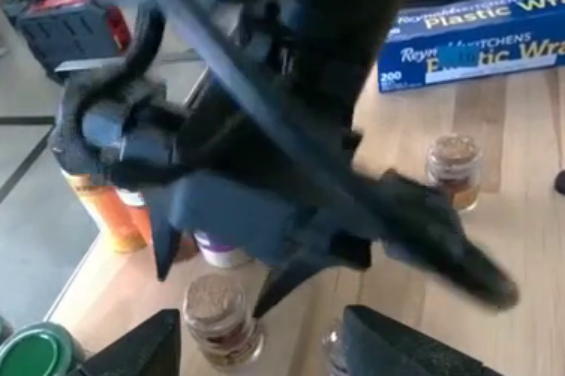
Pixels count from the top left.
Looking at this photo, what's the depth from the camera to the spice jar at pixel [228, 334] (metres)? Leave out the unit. 0.285
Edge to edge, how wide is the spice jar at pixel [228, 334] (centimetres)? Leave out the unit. 3.5
